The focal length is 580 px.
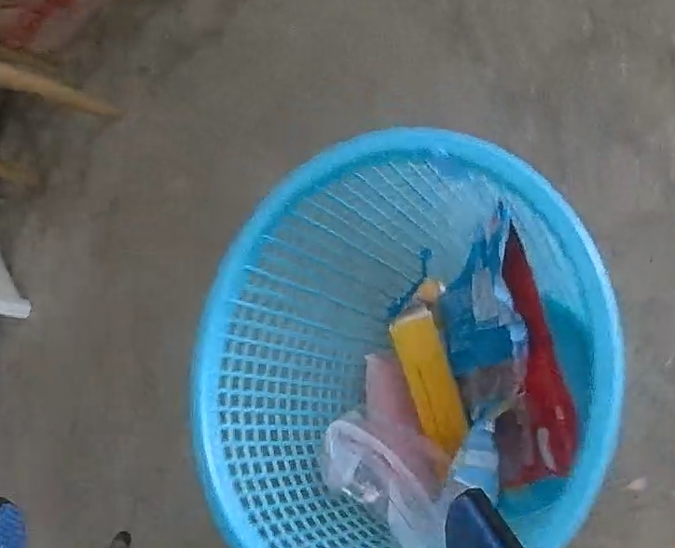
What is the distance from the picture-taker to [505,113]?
48.7cm

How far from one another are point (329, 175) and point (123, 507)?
23.88 inches

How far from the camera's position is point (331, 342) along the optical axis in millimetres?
396

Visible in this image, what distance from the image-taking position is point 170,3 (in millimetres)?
948

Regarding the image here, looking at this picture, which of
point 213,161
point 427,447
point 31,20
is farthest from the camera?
point 31,20

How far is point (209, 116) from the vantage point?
0.772 meters

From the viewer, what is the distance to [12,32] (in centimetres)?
113.2

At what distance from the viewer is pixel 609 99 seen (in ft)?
1.395

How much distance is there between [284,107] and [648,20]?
0.427 m

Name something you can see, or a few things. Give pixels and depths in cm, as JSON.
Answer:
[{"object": "blue basket", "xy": [285, 405], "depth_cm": 37.0}, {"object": "yellow box", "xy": [427, 368], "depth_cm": 34.2}]

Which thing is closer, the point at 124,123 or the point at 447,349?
the point at 447,349

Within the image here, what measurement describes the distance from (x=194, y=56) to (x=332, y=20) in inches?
11.36

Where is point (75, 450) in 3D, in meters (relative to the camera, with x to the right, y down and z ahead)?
(-0.416, 0.280, 0.818)

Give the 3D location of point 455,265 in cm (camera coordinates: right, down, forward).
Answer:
(7.6, -0.7, 36.5)

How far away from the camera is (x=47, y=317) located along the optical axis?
3.234 feet

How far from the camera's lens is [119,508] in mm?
706

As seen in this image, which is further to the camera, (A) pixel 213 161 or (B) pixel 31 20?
(B) pixel 31 20

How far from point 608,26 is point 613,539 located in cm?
41.0
